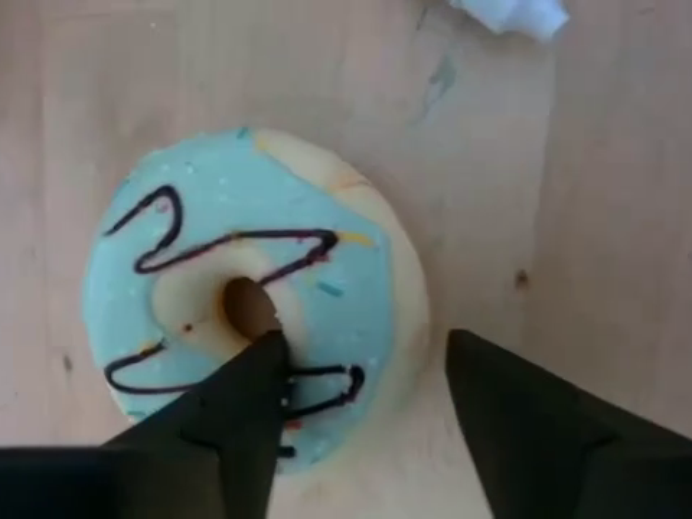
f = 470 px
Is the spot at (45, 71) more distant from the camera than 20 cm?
no

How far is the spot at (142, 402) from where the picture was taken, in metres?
It's roughly 0.105 m from the lens.

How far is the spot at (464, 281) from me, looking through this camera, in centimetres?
About 11.1 cm.

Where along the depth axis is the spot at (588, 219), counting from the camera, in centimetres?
Somewhere near 10.3 cm.

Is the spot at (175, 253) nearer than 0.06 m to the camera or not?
no

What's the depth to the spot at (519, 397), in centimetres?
7.5 cm from the camera.

